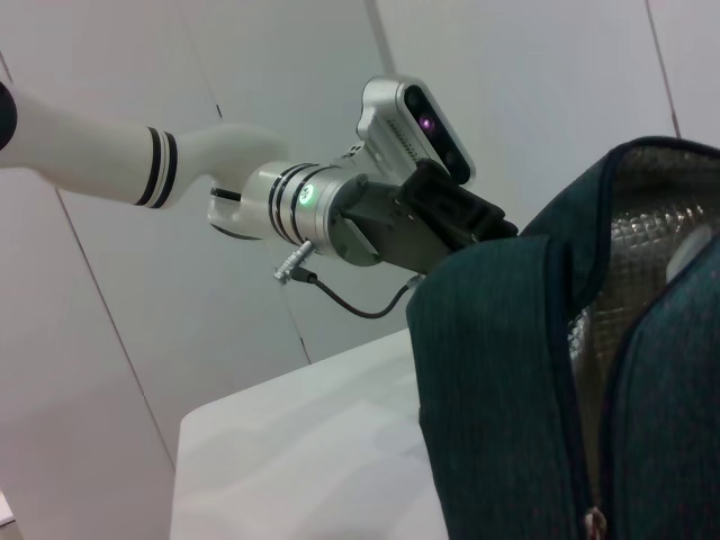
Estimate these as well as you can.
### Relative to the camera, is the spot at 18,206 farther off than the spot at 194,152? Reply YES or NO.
YES.

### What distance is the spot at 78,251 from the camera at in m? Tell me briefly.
The camera is 1.51 m from the spot at 78,251.

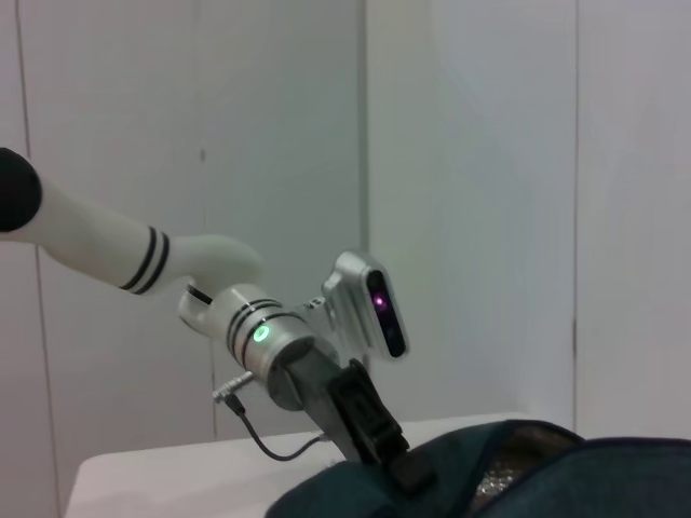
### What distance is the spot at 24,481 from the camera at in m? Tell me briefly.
The camera is 1.63 m from the spot at 24,481.

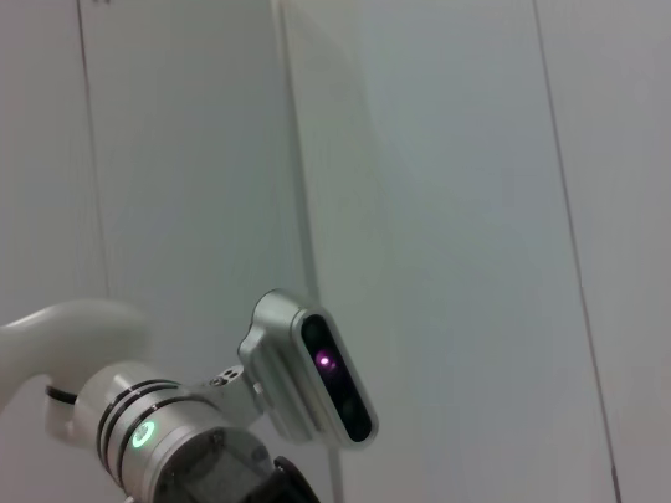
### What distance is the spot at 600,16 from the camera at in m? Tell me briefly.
The camera is 0.63 m from the spot at 600,16.

